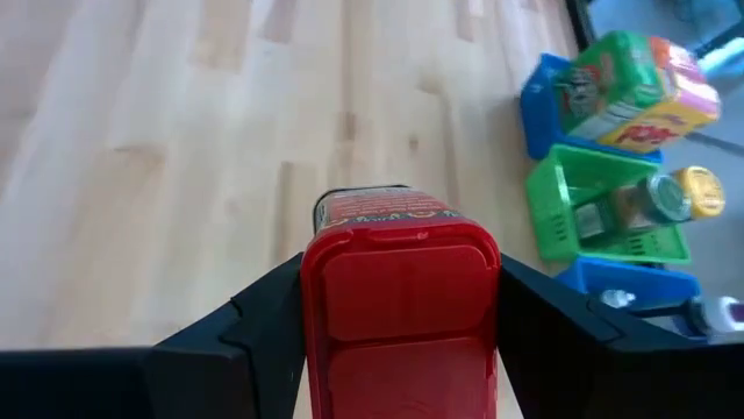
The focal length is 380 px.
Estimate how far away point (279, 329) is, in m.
0.074
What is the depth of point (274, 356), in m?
0.072
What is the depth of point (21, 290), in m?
0.233
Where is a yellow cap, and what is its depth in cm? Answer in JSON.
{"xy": [702, 192], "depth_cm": 33.0}
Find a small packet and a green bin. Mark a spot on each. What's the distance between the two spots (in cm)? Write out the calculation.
Small packet: at (399, 290), depth ~ 8.4 cm
Green bin: at (558, 210), depth ~ 35.6 cm
Offset across the image ~ 17.2 cm
Depth offset = 35.6 - 8.4 = 27.2 cm
Straight-line distance = sqrt(offset across the image**2 + depth offset**2) = sqrt(17.2**2 + 27.2**2) = 32.2 cm
